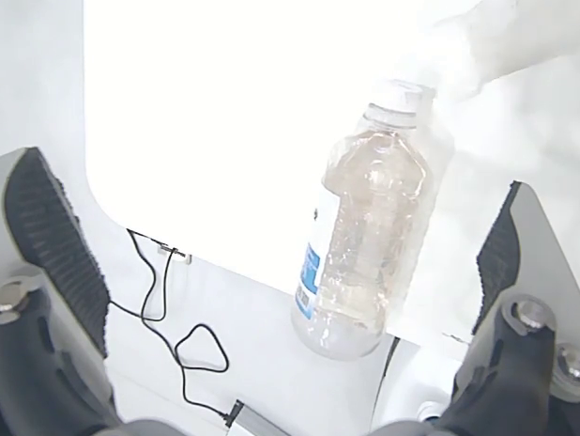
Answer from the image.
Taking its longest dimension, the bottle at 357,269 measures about 7 in.
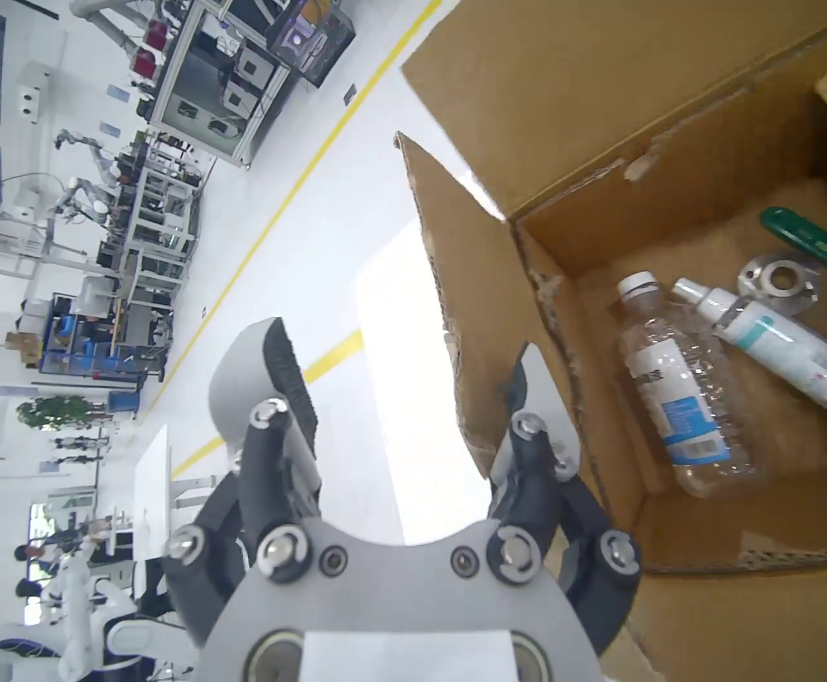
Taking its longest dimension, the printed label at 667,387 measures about 4 in.
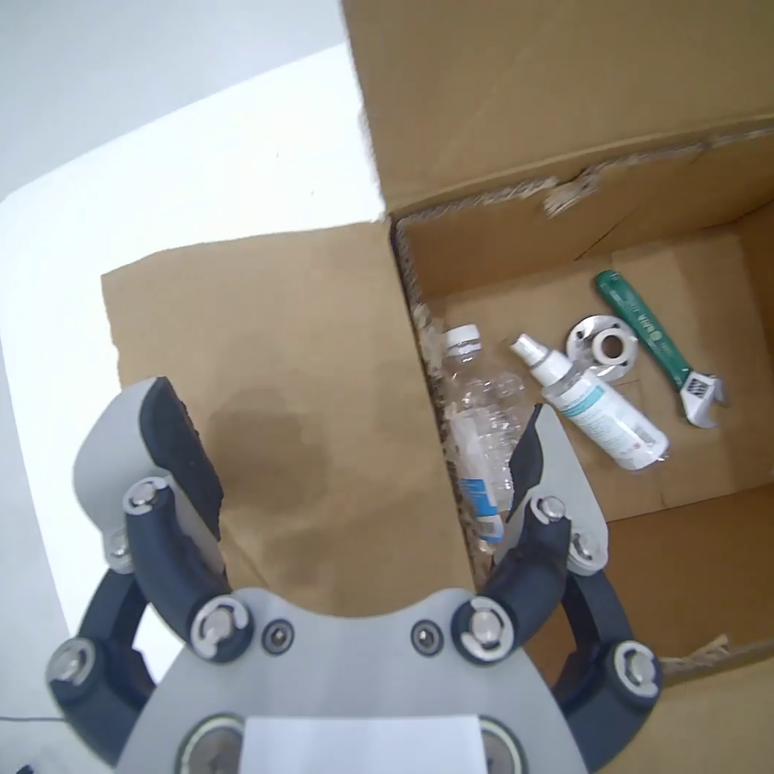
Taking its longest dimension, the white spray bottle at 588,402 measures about 5 in.
